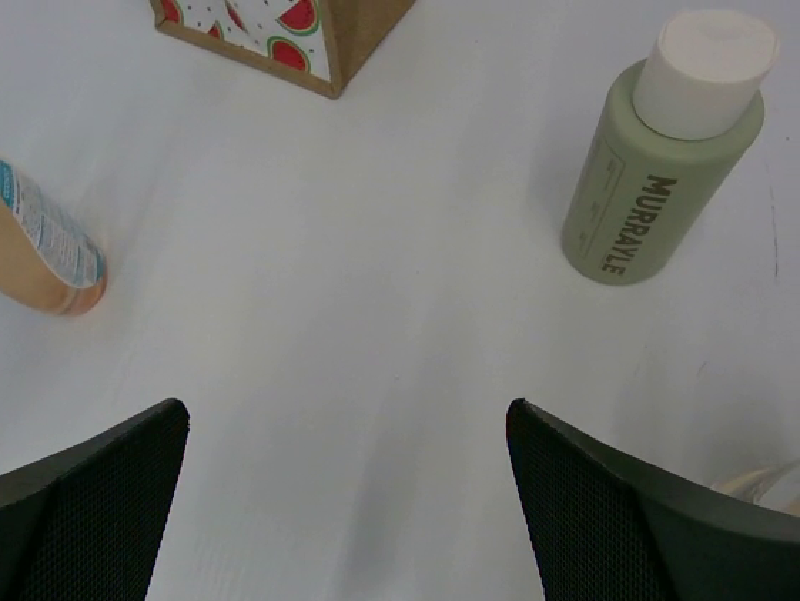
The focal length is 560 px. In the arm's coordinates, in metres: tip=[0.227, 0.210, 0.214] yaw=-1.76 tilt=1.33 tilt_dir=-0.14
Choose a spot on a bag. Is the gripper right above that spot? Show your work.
Bag: at (314, 43)
Going straight down, the gripper lands at: (418, 514)
Error right in the image ≈ -0.056 m
Error up in the image ≈ 0.351 m
Image right, in the arm's axes = (cos(yaw), sin(yaw)) = (cos(-1.76), sin(-1.76)) = (-0.188, -0.982)
Image up, in the arm's axes = (-sin(yaw), cos(yaw)) = (0.982, -0.188)
Move = error right × image right + error up × image up = -0.056 × (-0.188, -0.982) + 0.351 × (0.982, -0.188) = (0.355, -0.011) m
Target = tip + move = (0.227, 0.210) + (0.355, -0.011) = (0.582, 0.199) m
Length of the move = √(0.355² + (-0.011)²) = 0.355 m
Lined up (within 0.02 m)? 0.355 ≥ 0.02, so no
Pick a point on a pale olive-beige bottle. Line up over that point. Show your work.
Pale olive-beige bottle: at (650, 179)
Going straight down, the gripper lands at: (418, 514)
Error right in the image ≈ 0.132 m
Error up in the image ≈ 0.137 m
Image right, in the arm's axes = (cos(yaw), sin(yaw)) = (cos(-1.76), sin(-1.76)) = (-0.188, -0.982)
Image up, in the arm's axes = (-sin(yaw), cos(yaw)) = (0.982, -0.188)
Move = error right × image right + error up × image up = 0.132 × (-0.188, -0.982) + 0.137 × (0.982, -0.188) = (0.110, -0.155) m
Target = tip + move = (0.227, 0.210) + (0.110, -0.155) = (0.337, 0.055) m
Length of the move = √(0.110² + (-0.155)²) = 0.190 m
Lined up to begin with (within 0.02 m)? 0.190 ≥ 0.02, so no
